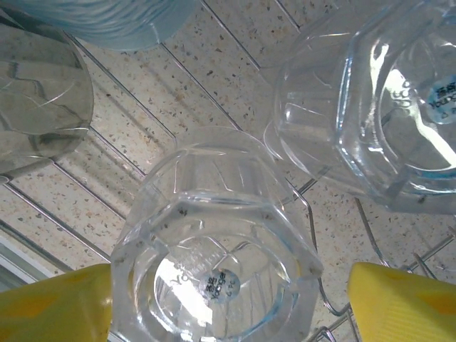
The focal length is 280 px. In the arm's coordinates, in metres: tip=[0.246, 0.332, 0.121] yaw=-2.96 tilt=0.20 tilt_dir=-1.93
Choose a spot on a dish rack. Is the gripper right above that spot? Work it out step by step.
Dish rack: pixel (417, 266)
Spot straight below the gripper: (233, 277)
Gap right in the image ≈ 0.171 m
Gap up in the image ≈ -0.087 m, after correcting for the viewing angle (in raw pixels, the point is above the landing spot)
Image right, in the arm's axes = (cos(yaw), sin(yaw)) = (cos(-2.96), sin(-2.96)) = (-0.984, -0.181)
Image up, in the arm's axes = (-sin(yaw), cos(yaw)) = (0.181, -0.984)
Move = gap right × image right + gap up × image up = 0.171 × (-0.984, -0.181) + (-0.087) × (0.181, -0.984) = (-0.184, 0.055) m
New position = tip + move = (0.246, 0.332) + (-0.184, 0.055) = (0.062, 0.387) m
Distance to move = √((-0.184)² + 0.055²) = 0.192 m
Lined up (within 0.02 m)? 0.192 ≥ 0.02, so no
